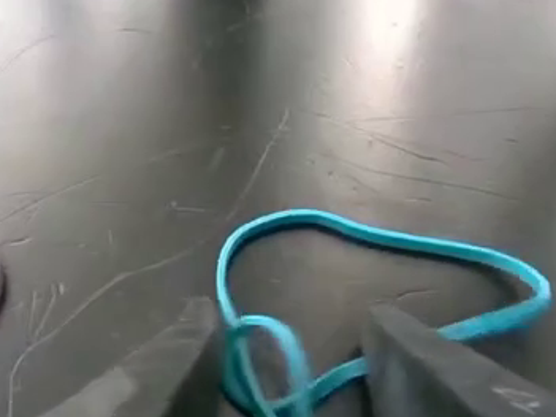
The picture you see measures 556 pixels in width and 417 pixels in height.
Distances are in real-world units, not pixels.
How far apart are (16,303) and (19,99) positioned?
0.07m

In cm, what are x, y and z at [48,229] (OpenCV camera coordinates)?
(-5.1, 0.5, 11.1)

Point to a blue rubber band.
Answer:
(371,235)

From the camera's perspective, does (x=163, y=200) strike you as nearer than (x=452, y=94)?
Yes

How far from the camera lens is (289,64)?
0.545ft

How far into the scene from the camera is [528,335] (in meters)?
0.10

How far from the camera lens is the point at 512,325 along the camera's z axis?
99 mm

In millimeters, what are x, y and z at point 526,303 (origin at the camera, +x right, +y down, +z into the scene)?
(49, 19, 103)

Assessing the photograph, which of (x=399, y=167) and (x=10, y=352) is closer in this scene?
(x=10, y=352)

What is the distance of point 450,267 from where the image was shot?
4.35 inches

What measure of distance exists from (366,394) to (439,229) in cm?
4.1

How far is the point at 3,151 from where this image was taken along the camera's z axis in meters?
0.13

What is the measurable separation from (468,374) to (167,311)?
0.06 m

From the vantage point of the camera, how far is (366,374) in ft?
0.32

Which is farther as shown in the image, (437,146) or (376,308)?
(437,146)

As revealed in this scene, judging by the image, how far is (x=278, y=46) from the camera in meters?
0.17

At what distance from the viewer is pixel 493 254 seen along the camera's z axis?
4.37 inches

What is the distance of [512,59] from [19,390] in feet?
0.57
